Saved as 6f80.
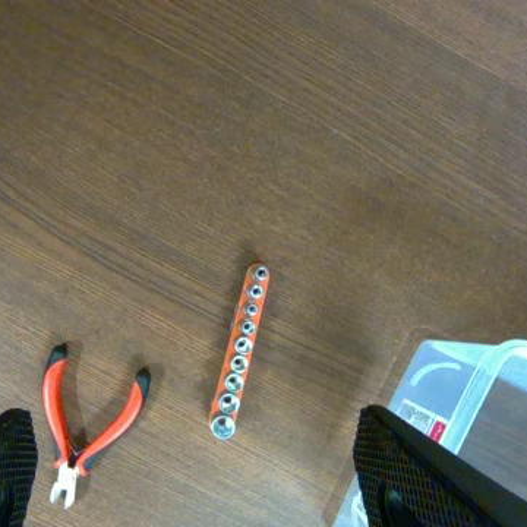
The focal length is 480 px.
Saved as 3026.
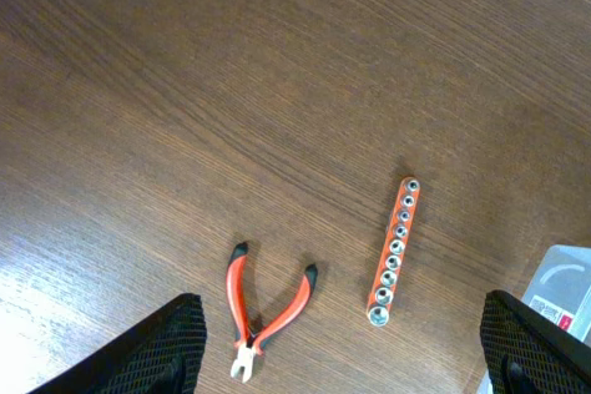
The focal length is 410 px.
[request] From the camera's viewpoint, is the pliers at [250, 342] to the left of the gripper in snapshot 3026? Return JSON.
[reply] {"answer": true}
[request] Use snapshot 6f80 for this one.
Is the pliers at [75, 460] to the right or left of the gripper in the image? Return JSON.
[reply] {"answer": "left"}
